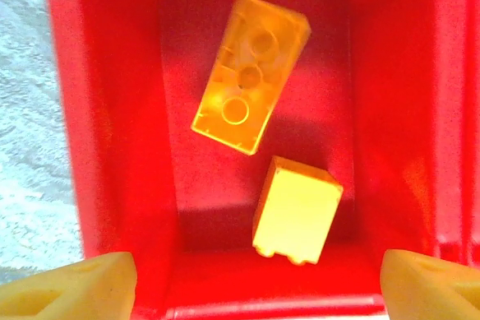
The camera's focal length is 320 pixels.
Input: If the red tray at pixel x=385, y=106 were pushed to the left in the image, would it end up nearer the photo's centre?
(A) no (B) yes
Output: (B)
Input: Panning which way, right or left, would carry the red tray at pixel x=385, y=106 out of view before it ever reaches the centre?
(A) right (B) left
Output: (B)
